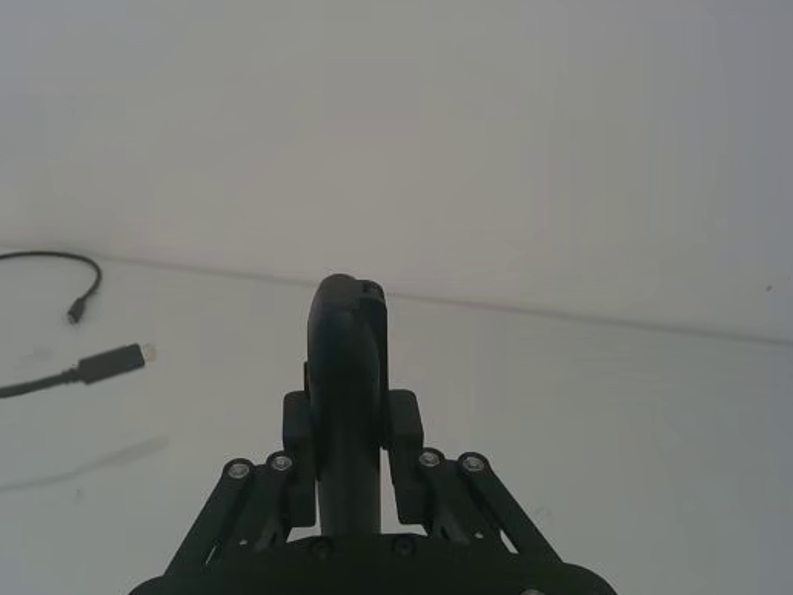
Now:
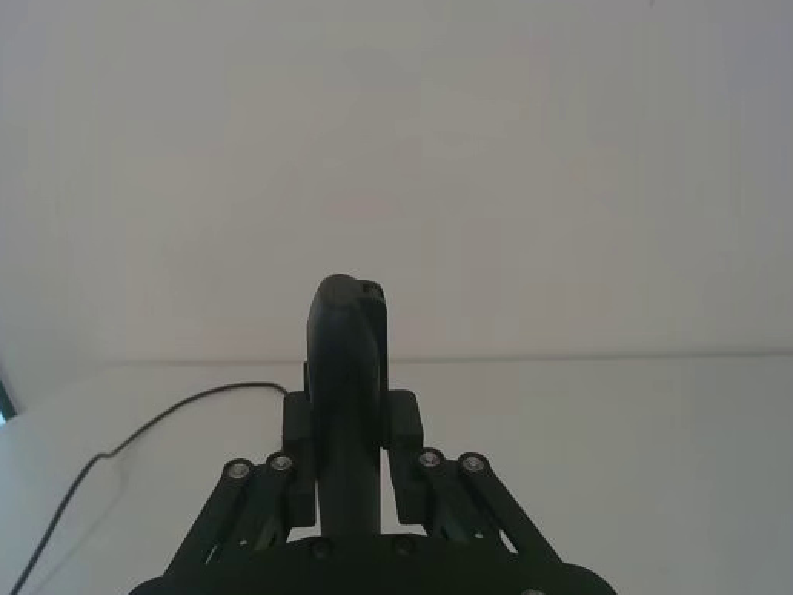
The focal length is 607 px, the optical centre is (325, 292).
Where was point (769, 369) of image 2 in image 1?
[548, 327]
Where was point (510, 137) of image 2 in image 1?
[381, 65]
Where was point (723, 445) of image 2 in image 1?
[502, 382]
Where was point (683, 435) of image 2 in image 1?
[472, 371]
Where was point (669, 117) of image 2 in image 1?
[523, 83]
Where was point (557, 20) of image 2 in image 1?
out of view
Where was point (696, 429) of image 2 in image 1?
[484, 368]
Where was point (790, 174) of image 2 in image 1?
[603, 161]
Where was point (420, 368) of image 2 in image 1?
[247, 279]
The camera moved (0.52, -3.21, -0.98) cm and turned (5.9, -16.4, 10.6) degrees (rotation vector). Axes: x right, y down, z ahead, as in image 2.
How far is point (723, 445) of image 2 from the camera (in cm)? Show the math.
In image 1: (502, 382)
Lens distortion: small
With the camera's turn undone = (502, 382) rotated by (-5.9, 16.4, -10.6) degrees = (743, 407)
Disparity in y = 407 − 445 = -38 px
Pixels from centre = 407 − 292 = 115 px
Depth = (focal length × move down − pixels from centre × move ahead) / disparity = (607 × (-3.21) − 115 × (-0.98)) / (-38) = (-1948.47 − (-112.7)) / (-38) = -1835.77 / (-38) = 48.3 cm
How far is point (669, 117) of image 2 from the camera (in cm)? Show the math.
In image 1: (523, 83)
Lens distortion: small
With the camera's turn undone = (523, 83) rotated by (-5.9, 16.4, -10.6) degrees = (685, 75)
Disparity in y = 75 − 117 = -42 px
Pixels from centre = 75 − 292 = -217 px
Depth = (focal length × move down − pixels from centre × move ahead) / disparity = (607 × (-3.21) − (-217) × (-0.98)) / (-42) = (-1948.47 − 212.66) / (-42) = -2161.13 / (-42) = 51.5 cm
